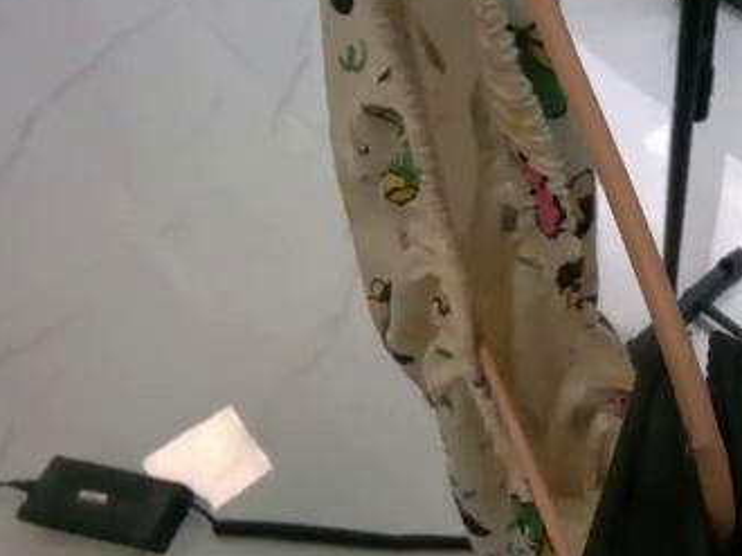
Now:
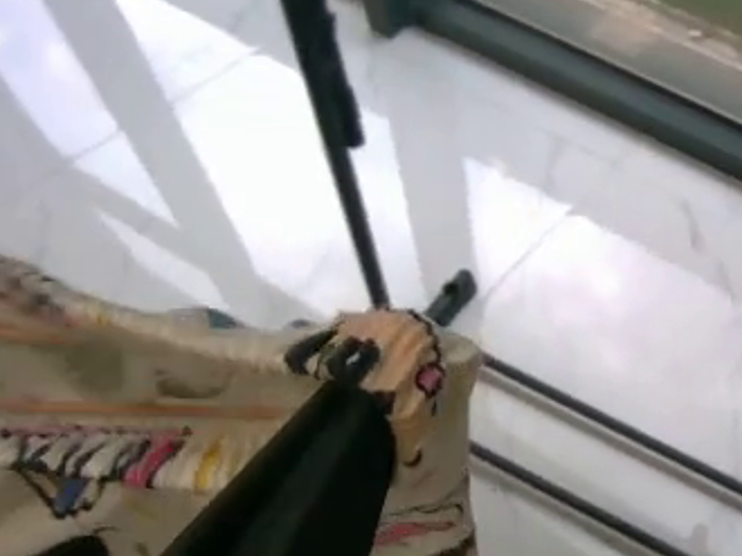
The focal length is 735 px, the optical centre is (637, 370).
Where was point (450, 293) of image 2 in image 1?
[725, 269]
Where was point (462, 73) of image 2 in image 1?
out of view
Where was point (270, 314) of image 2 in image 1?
hidden
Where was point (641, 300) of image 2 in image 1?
out of view
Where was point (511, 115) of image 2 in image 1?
out of view
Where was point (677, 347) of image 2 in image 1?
out of view
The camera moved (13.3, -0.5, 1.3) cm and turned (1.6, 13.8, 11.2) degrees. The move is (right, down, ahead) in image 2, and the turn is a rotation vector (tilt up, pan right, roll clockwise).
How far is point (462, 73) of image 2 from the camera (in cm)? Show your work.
Same point in image 1: out of view, so can't triangulate
Depth: about 171.0 cm
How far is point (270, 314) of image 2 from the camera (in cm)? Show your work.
Same point in image 1: hidden, so can't triangulate
Depth: about 127.3 cm
